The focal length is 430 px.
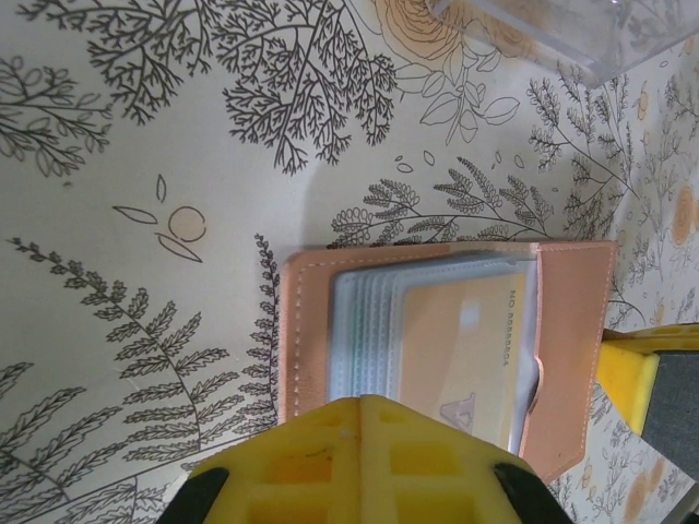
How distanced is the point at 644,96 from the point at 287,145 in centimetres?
20.9

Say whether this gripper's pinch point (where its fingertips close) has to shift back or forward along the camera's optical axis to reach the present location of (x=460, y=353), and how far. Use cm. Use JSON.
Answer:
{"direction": "forward", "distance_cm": 2.4}

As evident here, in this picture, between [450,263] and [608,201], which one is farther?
[608,201]

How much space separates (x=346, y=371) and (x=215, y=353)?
0.102 ft

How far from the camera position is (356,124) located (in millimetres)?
108

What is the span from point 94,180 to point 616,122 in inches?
8.52

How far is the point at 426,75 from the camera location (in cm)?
12.0

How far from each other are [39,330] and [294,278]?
0.05 m

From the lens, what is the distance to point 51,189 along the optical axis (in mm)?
72

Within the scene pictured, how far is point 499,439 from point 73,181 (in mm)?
133

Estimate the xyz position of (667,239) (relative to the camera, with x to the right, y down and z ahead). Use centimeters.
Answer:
(19.9, -1.5, 26.6)

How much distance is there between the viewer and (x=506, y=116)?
0.477 feet

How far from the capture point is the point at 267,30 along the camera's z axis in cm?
9.0

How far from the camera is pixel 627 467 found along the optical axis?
0.28 metres

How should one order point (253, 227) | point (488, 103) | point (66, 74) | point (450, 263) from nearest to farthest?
1. point (66, 74)
2. point (253, 227)
3. point (450, 263)
4. point (488, 103)

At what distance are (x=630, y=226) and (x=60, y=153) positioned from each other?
0.25 m

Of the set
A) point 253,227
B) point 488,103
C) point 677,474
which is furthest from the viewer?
point 677,474

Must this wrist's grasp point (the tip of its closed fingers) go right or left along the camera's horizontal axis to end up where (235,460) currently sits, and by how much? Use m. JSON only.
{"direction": "left", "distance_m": 0.020}

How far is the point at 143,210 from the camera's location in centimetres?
8.1

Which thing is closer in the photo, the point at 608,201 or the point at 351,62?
the point at 351,62

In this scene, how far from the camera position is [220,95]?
86 millimetres

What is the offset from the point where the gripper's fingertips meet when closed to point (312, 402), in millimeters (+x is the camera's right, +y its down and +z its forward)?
(-12, 0, 10)

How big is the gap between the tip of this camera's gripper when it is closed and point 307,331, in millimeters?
23

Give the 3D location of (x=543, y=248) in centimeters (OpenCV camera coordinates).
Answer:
(6.4, -0.5, 14.4)

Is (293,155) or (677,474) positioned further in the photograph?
(677,474)

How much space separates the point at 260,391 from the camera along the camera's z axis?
0.10 meters

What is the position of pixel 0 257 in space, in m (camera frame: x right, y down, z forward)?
(-0.058, -0.001, 0.069)
